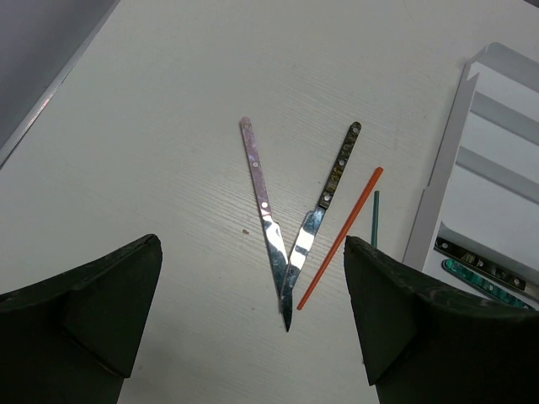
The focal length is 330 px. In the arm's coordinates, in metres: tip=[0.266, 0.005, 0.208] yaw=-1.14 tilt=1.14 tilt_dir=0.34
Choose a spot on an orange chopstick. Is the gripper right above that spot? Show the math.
Orange chopstick: pixel (371, 184)
Going straight down, the gripper lands at: (223, 268)
Gap right in the picture: about 0.168 m
Gap up in the picture: about 0.097 m
Picture right, in the arm's axes = (cos(yaw), sin(yaw)) = (cos(-1.14), sin(-1.14)) = (0.418, -0.909)
Picture up, in the arm's axes = (-sin(yaw), cos(yaw)) = (0.909, 0.418)
Move = gap right * picture right + gap up * picture up = 0.168 * (0.418, -0.909) + 0.097 * (0.909, 0.418) = (0.158, -0.112) m
Goal = tip + move = (0.266, 0.005) + (0.158, -0.112) = (0.424, -0.107) m
Length of the move = sqrt(0.158^2 + (-0.112)^2) = 0.194 m
Lined up (within 0.02 m)? 0.194 >= 0.02, so no
